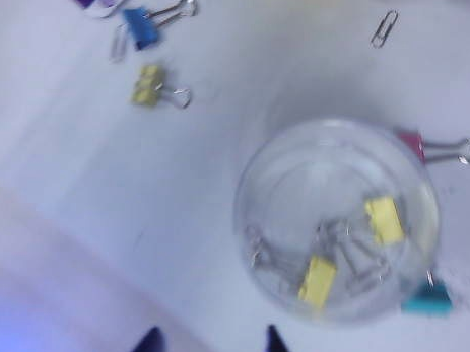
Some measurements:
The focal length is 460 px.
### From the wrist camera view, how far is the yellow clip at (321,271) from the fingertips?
0.186 meters

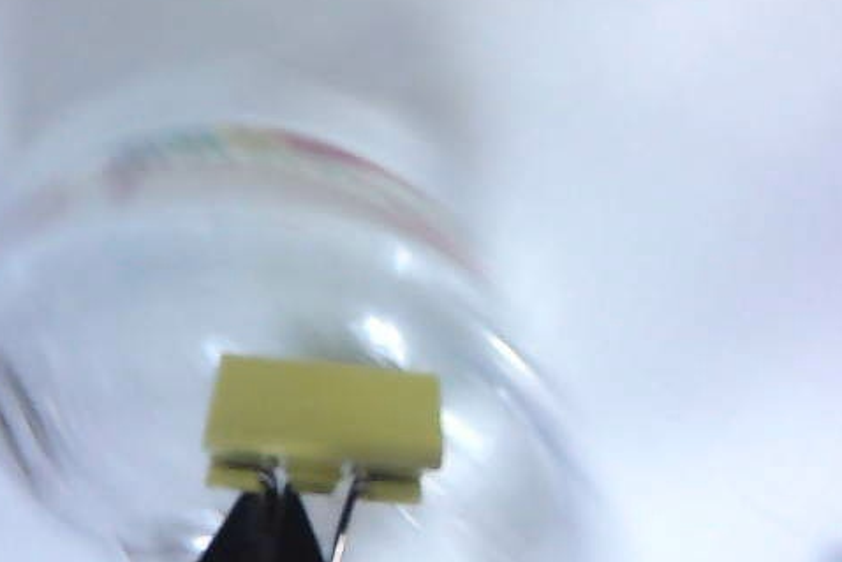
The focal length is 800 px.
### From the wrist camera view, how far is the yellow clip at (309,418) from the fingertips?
0.010 meters

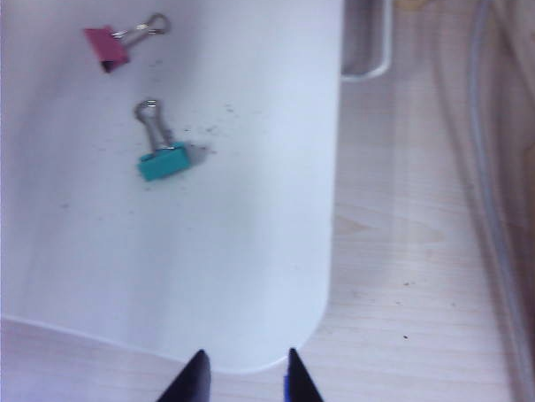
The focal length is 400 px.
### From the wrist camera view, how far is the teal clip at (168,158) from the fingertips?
0.146 meters

